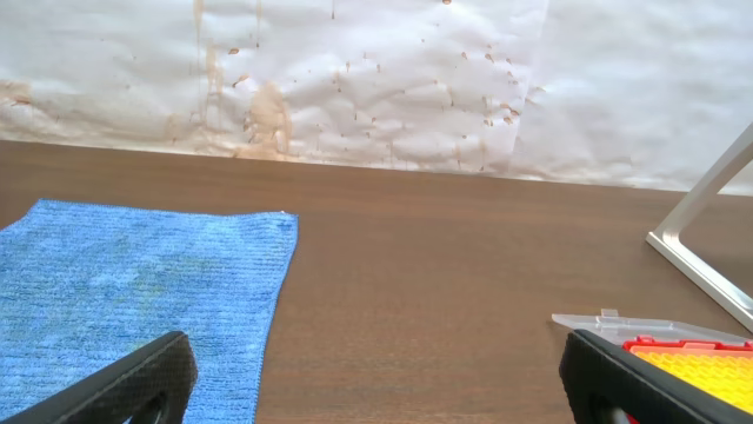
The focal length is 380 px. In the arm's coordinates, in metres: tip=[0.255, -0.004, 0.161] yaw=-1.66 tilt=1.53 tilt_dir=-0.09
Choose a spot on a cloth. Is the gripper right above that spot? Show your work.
Cloth: at (121, 275)
Spot straight below the gripper: below the image
Error right in the image ≈ -0.224 m
Error up in the image ≈ 0.196 m
Image right, in the arm's axes = (cos(yaw), sin(yaw)) = (cos(-1.66), sin(-1.66)) = (-0.089, -0.996)
Image up, in the arm's axes = (-sin(yaw), cos(yaw)) = (0.996, -0.089)
Move = error right * image right + error up * image up = -0.224 * (-0.089, -0.996) + 0.196 * (0.996, -0.089) = (0.215, 0.206) m
Goal = tip + move = (0.255, -0.004) + (0.215, 0.206) = (0.470, 0.202) m
Distance to move = sqrt(0.215^2 + 0.206^2) = 0.298 m
Lined up (within 0.02 m)? 0.298 >= 0.02, so no
